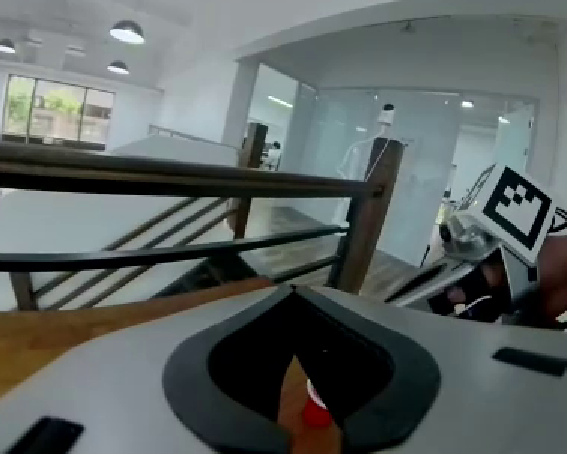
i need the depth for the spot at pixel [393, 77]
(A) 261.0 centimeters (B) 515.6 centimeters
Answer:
(A)
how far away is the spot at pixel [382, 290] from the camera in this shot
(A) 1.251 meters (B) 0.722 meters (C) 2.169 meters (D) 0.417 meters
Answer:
(C)
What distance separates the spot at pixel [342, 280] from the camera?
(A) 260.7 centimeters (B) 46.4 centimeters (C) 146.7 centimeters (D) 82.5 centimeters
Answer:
(C)
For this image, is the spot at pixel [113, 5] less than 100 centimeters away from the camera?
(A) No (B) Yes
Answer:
(A)
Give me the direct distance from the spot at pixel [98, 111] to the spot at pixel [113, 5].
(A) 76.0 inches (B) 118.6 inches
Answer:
(B)
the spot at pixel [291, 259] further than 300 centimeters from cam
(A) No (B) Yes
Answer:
(A)
